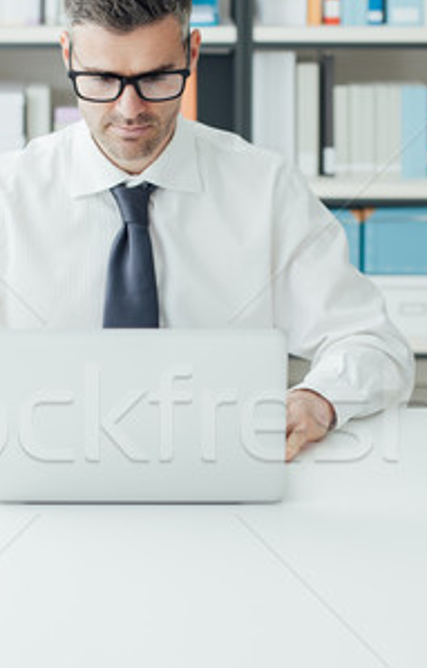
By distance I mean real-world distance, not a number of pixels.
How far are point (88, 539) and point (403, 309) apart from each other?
8.00 ft

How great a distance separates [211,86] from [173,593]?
2572 mm

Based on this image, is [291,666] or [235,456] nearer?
[291,666]

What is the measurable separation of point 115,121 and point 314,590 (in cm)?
78

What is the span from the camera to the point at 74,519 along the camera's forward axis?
4.79 feet

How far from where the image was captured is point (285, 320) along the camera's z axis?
2145mm

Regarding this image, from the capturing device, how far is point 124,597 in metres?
1.27

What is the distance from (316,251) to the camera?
210 cm

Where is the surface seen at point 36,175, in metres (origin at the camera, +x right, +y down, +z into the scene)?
(-0.22, -0.19, 2.04)

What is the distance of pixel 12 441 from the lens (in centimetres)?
146

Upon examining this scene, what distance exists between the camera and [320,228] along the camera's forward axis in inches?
83.0

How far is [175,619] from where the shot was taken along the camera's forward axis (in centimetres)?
122

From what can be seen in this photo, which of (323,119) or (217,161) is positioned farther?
(323,119)

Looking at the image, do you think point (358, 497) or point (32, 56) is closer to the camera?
point (358, 497)

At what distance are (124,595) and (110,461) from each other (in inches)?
8.7

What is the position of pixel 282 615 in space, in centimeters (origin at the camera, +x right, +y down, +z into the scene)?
(5, 21, 124)

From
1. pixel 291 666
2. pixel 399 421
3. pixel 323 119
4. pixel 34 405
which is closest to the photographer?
pixel 291 666

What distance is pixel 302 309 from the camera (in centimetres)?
209

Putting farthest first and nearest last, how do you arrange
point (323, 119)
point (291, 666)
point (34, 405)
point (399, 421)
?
point (323, 119) > point (399, 421) > point (34, 405) > point (291, 666)

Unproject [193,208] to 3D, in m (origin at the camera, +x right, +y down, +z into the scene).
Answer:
(-0.03, -0.15, 2.07)

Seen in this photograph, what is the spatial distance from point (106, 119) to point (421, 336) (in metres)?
1.97

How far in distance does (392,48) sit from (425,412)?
202cm

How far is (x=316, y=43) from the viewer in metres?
3.65
